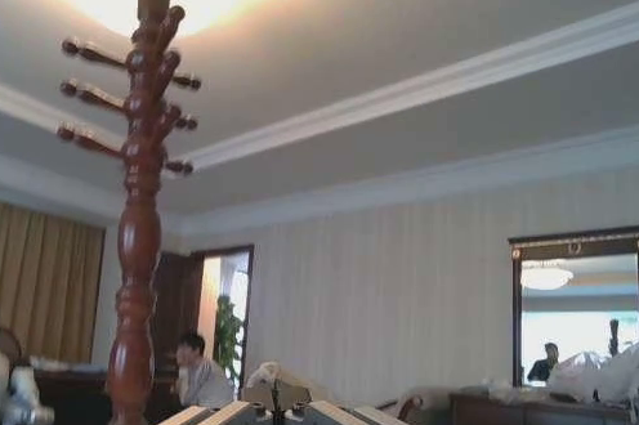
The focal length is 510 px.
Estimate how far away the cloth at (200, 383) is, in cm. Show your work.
True size: about 41.0 cm
Edge pixels: (178, 383), (231, 383)
Size in the image = 231 - 178 = 53 px
Distance = focal length * true size / size in the image = 510 * 41.0 / 53 = 394.5 cm
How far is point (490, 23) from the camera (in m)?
2.380
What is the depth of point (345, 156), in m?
3.703
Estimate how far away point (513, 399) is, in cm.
275.8
